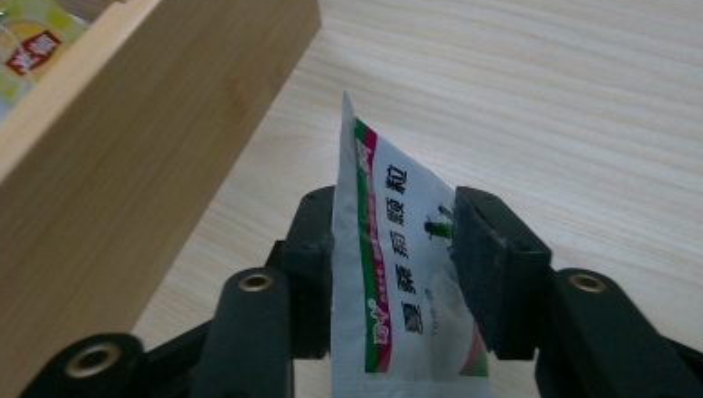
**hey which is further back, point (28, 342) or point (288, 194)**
point (288, 194)

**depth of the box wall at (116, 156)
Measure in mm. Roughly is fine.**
112 mm

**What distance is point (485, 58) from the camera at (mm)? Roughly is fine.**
183 mm

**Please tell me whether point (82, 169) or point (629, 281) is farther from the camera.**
point (629, 281)

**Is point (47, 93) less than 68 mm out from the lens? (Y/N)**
N

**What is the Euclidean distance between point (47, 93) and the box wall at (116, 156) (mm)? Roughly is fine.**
23 mm

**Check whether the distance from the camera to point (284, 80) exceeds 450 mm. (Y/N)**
N

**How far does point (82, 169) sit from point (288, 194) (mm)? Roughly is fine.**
74 mm

